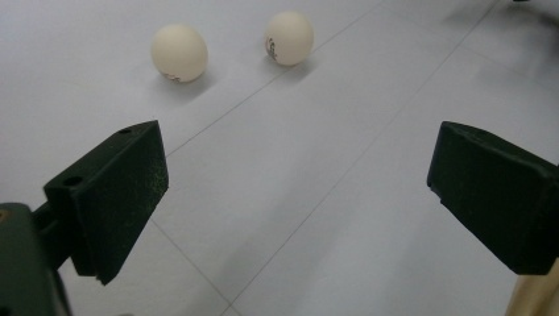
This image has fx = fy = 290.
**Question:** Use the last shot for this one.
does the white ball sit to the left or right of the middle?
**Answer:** left

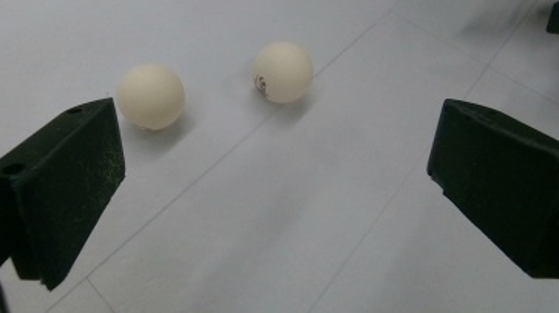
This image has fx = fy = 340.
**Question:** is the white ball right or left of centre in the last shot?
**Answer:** left

